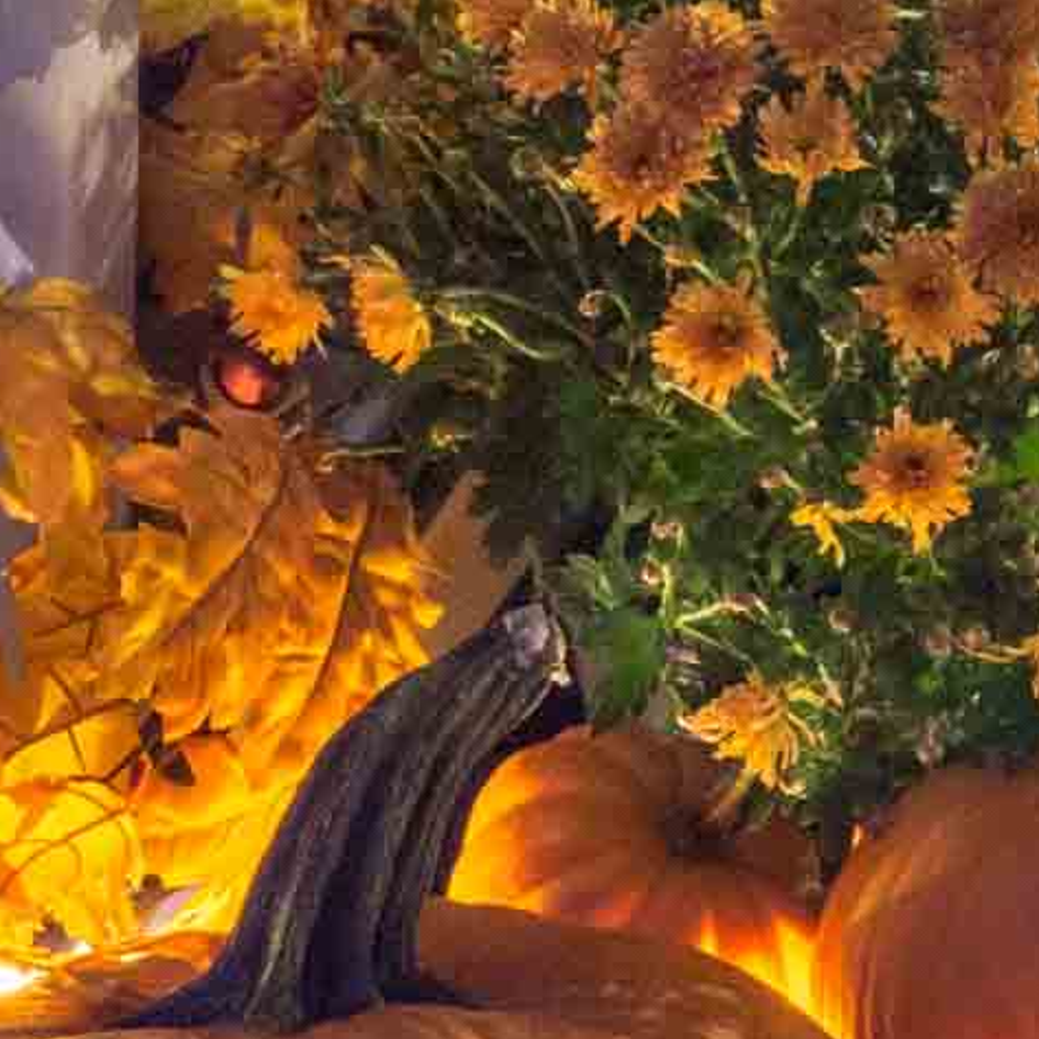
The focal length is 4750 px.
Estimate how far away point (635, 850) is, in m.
2.57
